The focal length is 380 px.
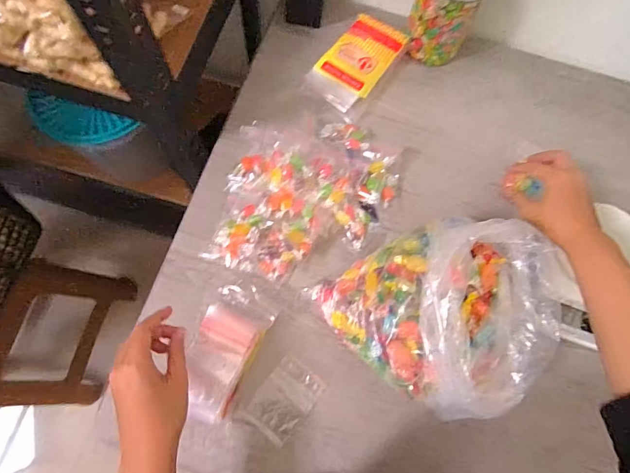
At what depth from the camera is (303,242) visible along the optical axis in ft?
1.48

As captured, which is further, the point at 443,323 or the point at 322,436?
the point at 322,436

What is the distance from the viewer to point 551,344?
1.181 feet

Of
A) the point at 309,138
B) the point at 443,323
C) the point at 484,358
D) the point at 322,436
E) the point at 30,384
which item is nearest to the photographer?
the point at 443,323

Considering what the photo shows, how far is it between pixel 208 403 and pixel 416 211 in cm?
34.8

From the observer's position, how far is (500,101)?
0.58m

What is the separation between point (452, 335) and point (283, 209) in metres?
0.24

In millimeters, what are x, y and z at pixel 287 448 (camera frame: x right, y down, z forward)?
(-30, 231, 411)

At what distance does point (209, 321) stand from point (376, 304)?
0.19 meters

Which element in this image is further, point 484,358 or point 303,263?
point 303,263

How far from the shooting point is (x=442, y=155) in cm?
55.3

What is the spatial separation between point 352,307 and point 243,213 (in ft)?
0.56

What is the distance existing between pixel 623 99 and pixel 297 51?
0.50 metres

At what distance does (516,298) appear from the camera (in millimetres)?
393

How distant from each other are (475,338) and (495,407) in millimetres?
69

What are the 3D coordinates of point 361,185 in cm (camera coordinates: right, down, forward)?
(6.0, -6.6, 48.5)

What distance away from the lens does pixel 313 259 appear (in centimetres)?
46.8

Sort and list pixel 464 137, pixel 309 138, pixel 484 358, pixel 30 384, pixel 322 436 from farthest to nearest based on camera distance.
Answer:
pixel 30 384 > pixel 464 137 > pixel 309 138 > pixel 322 436 > pixel 484 358

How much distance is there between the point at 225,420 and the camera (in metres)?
0.41

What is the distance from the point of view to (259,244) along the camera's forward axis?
44.8cm

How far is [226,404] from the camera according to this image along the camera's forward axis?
40.8 cm

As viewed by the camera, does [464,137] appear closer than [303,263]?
No

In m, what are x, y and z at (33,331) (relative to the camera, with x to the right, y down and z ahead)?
(-0.863, 0.291, 1.156)
